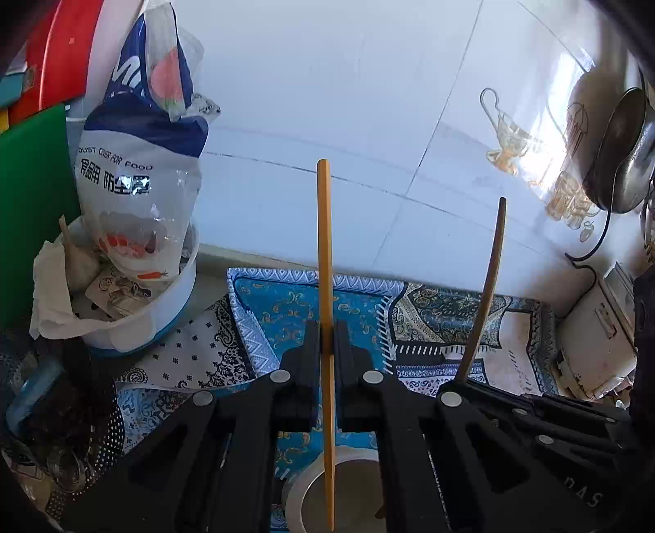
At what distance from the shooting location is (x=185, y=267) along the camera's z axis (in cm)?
20.2

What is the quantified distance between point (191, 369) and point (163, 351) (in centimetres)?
3.5

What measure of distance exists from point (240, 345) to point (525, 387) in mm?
473

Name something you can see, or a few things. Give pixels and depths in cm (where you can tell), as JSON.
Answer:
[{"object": "white cup", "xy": [315, 488]}, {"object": "white tiled wall", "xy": [328, 82], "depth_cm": 18.5}, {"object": "green board", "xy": [33, 213]}, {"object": "rice cooker", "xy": [594, 328]}, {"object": "light bamboo chopstick", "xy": [324, 246], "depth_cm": 13.1}, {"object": "dark chopstick", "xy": [489, 283]}]

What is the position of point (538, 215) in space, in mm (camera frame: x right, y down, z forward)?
(304, -71, 265)

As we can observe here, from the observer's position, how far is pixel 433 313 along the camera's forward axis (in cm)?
37.1

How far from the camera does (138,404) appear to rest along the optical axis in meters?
0.17

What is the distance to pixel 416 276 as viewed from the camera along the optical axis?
13.47 inches

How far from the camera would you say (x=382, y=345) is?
321mm

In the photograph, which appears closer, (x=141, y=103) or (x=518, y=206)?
(x=141, y=103)

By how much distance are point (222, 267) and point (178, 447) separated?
0.28m

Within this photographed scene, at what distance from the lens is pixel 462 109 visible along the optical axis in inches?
7.56

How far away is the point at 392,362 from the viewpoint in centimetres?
30.5

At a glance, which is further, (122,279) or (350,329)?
(350,329)

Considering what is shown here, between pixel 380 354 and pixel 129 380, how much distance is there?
0.29m

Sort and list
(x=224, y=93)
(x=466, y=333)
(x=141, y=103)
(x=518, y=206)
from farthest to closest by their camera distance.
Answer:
(x=466, y=333)
(x=518, y=206)
(x=224, y=93)
(x=141, y=103)

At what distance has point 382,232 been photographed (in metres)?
0.30

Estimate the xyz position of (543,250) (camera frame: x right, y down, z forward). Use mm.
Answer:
(361, -23, 306)
